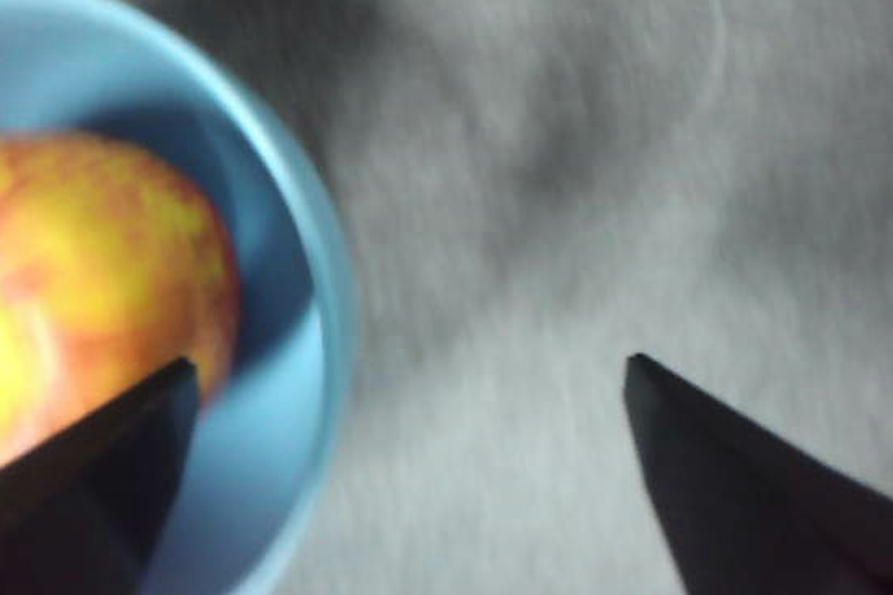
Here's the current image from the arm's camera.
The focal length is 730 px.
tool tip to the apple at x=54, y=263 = 0.063 m.
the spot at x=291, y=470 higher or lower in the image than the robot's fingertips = Lower.
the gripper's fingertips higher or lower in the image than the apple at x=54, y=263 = Lower.
